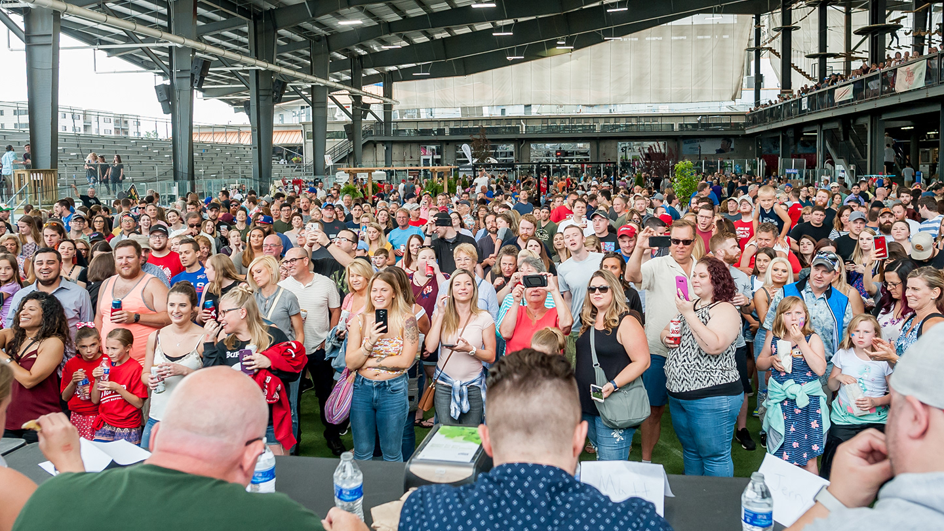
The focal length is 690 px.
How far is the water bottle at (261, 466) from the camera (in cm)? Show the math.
Edge pixels: (265, 445), (250, 492)
Physical size: about 18.9 cm
Apparent size = sqrt((265 - 250)^2 + (492 - 445)^2) = 49 px
Depth = focal length * physical size / apparent size = 690 * 18.9 / 49 = 266.1 cm
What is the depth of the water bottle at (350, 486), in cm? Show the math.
Edge pixels: (347, 451), (349, 512)
Physical size: about 21.5 cm
Apparent size = sqrt((349 - 347)^2 + (512 - 451)^2) = 61 px
Depth = focal length * physical size / apparent size = 690 * 21.5 / 61 = 243.2 cm
